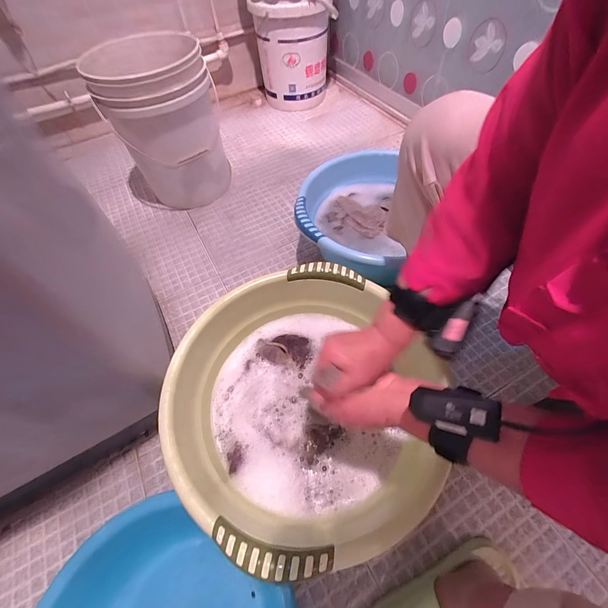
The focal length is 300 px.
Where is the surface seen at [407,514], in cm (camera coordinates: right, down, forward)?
(13.0, 26.5, 37.8)

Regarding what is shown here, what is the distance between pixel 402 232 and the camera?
1.701 ft

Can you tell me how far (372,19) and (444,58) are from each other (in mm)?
354

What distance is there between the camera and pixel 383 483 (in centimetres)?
47.4

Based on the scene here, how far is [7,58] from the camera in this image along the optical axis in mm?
967

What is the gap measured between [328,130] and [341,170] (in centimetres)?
47.8

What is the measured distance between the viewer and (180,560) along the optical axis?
49.4cm

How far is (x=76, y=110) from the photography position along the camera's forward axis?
1123 millimetres

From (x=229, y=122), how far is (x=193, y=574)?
1.391m

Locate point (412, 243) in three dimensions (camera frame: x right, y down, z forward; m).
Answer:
(0.185, -0.103, 0.513)

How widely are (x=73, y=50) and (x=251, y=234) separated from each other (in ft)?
2.977

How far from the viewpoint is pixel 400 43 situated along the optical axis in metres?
1.031

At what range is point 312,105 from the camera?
4.127 feet

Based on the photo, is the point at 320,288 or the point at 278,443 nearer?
the point at 278,443

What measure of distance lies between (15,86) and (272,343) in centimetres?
130.2

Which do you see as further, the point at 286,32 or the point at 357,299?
the point at 286,32

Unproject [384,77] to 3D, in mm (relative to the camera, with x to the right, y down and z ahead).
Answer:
(305, -857, 1138)

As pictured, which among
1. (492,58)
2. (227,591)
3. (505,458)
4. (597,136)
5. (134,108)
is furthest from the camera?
(492,58)

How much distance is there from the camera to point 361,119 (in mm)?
1194

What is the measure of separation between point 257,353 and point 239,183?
66.8 centimetres

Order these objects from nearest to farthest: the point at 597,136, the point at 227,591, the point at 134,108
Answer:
the point at 597,136 < the point at 227,591 < the point at 134,108

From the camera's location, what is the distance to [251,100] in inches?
50.82

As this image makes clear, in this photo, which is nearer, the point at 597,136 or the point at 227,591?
the point at 597,136
